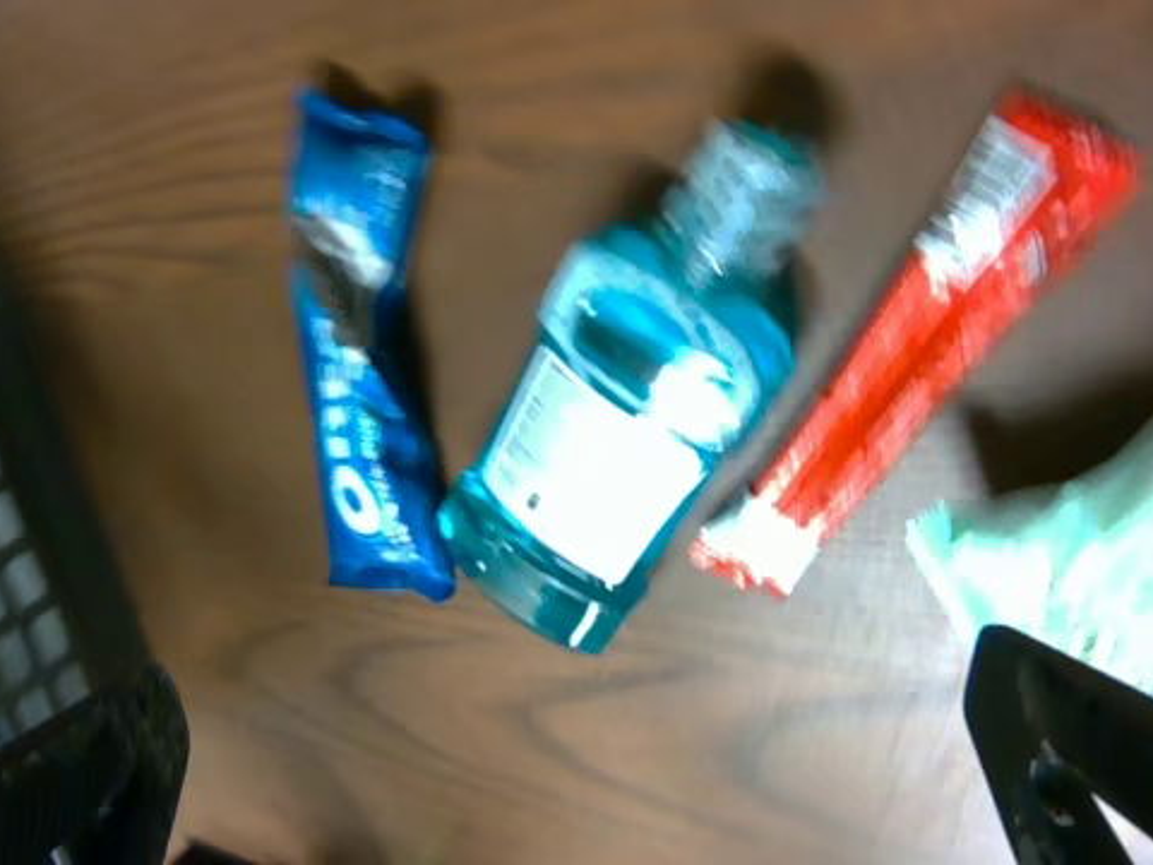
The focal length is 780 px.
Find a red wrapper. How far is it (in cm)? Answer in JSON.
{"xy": [1043, 183], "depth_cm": 18.5}
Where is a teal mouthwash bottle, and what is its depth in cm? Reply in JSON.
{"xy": [664, 352], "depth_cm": 21.2}
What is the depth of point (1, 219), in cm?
43.2
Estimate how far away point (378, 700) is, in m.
0.385
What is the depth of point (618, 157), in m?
0.239
